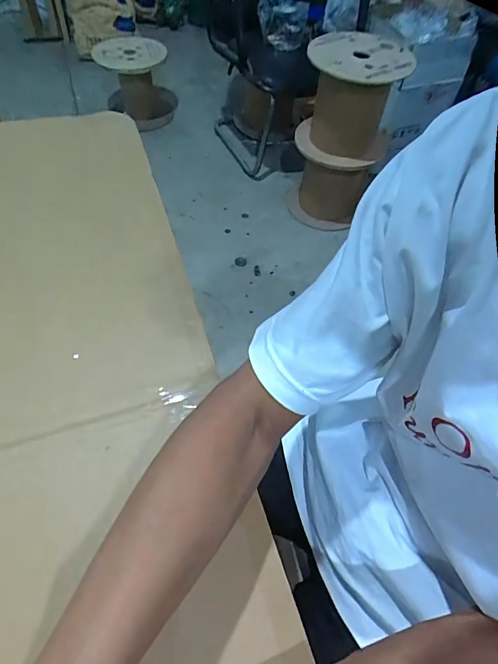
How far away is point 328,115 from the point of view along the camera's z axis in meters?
1.44

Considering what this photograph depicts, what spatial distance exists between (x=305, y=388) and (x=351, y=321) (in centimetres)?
5.8

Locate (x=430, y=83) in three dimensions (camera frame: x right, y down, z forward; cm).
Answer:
(75.8, -103.4, 167.3)

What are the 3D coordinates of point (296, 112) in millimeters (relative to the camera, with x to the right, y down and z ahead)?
(254, -1161, 2131)

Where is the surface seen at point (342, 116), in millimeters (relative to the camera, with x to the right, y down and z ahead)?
(335, -769, 1436)

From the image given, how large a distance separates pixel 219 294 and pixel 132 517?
4.401ft

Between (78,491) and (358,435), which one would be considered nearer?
(78,491)

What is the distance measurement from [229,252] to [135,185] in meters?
0.83

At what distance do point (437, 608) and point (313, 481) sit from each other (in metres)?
0.16

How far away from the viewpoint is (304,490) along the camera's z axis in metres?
0.49

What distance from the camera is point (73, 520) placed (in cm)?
39.6

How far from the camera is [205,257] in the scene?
1.65m

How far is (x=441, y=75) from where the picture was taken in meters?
1.65

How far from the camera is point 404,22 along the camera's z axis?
60.70 inches

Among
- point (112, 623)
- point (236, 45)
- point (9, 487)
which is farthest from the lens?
point (236, 45)

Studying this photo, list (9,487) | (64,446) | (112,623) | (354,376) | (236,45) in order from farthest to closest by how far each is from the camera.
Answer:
(236,45), (64,446), (9,487), (354,376), (112,623)

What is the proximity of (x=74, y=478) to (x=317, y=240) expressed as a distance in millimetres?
1537

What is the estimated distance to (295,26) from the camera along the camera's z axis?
157.2 cm

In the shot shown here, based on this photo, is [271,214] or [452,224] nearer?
[452,224]

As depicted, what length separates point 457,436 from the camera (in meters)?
0.26

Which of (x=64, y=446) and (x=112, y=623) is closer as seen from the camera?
(x=112, y=623)

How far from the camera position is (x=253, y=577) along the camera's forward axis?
0.38m

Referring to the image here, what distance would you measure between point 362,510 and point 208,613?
0.18m
